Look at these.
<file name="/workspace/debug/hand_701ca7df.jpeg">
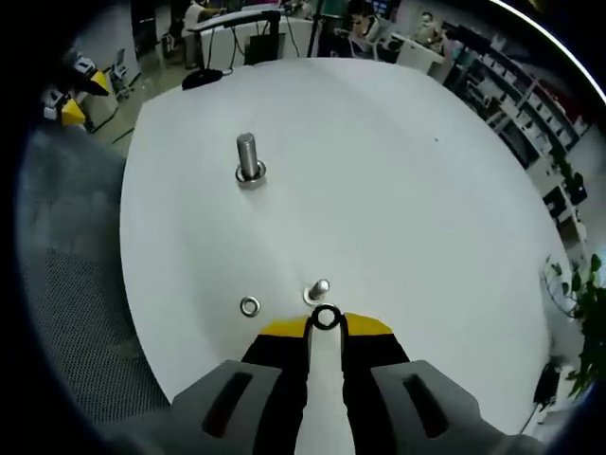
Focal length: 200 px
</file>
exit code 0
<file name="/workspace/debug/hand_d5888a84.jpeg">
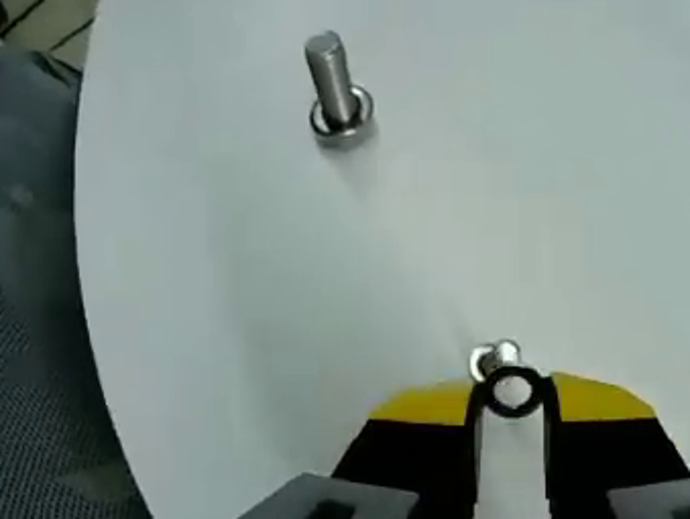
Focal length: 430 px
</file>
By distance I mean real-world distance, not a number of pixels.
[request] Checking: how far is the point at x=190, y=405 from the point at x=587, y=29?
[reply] I'd say 35.1 cm.
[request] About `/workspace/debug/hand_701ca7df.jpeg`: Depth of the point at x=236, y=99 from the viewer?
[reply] 32.1 cm.
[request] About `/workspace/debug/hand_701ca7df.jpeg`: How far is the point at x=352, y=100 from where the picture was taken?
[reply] The point at x=352, y=100 sits about 36.8 cm away.
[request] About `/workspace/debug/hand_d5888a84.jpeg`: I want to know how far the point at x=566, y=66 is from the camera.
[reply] Somewhere near 23.2 cm.
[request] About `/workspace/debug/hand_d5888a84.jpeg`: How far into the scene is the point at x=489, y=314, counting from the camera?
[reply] The depth is 19.3 cm.
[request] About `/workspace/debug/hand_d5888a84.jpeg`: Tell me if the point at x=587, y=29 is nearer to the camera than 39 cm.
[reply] Yep
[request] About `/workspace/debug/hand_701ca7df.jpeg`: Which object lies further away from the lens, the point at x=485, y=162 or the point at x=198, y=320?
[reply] The point at x=485, y=162.
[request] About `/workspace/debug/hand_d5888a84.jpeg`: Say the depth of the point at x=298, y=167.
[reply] 24.4 cm.
